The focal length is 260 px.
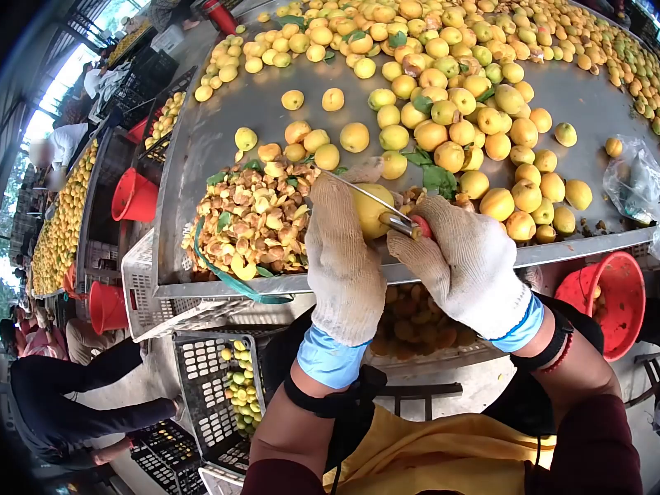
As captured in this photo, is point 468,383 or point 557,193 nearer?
point 557,193

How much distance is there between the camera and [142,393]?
1.166 meters

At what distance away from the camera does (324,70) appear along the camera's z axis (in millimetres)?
530

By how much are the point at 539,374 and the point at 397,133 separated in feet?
1.284

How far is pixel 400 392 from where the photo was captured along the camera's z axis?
2.223 ft

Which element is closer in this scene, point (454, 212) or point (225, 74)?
point (454, 212)

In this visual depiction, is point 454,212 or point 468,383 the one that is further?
point 468,383

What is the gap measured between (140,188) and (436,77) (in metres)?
1.540

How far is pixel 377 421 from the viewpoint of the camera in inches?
13.21

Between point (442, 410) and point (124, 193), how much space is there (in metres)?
1.843

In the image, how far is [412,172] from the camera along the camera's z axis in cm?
38.7

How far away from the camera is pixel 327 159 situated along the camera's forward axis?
1.355ft

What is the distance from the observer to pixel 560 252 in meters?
0.247

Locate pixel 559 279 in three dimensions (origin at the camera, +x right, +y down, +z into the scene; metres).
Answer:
(0.764, 0.103, 0.588)

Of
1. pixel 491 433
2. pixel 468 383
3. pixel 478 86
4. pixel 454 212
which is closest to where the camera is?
pixel 454 212

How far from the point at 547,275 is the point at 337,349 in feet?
2.672

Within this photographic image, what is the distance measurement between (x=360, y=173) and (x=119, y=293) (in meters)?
1.541

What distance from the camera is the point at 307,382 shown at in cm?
21.9

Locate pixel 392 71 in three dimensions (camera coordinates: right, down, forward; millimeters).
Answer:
(115, -350, 405)

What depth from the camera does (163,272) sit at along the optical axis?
0.499m

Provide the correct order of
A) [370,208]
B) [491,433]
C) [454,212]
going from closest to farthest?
[454,212] < [370,208] < [491,433]

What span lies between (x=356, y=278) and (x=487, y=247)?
0.099m

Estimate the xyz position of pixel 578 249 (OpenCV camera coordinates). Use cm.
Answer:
(36.2, 0.1, 23.8)
